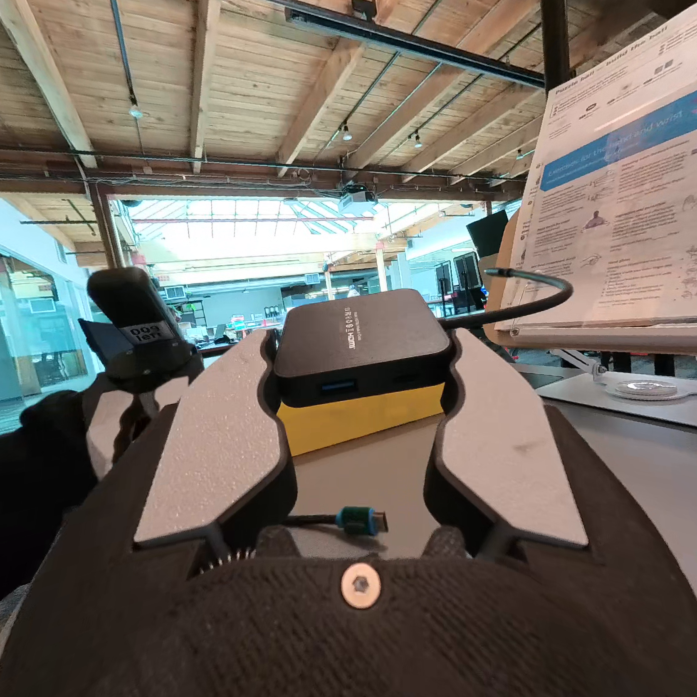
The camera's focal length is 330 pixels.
**Estimate the distance that separates the black rectangular HDMI switch seen at (361,335) and the surface at (92,295). [millimetres] A rough figure will do. Say it as you would aloud.**
two hundred sixty-two millimetres

**I'm trying to figure out how much farther back the yellow block seen at (359,421) is than the black rectangular HDMI switch seen at (361,335). Any idea (millimetres)? A rough figure will do. Say it as you would aloud.**
three hundred seven millimetres

**depth check: the surface at (494,243) beyond the surface at (92,295)? Answer yes or no.**
yes

**depth of the printed sheet seen at (636,212) relative to the surface at (567,297), how much more
[millimetres] A rough figure will do. Say it as you would aloud.**
two hundred twelve millimetres

**What depth does the camera see the surface at (584,216) at (millimetres)? A rough figure will do. Say it as you would aloud.**
four hundred twenty-one millimetres

**Depth to the surface at (589,13), please. [millimetres] A rough figure will do. Say it as you would aloud.**
three thousand three hundred eleven millimetres

**Let me know the depth of the surface at (389,141). [millimetres] A rough figure will do. Say it as you would aloud.**
four thousand eight hundred ten millimetres

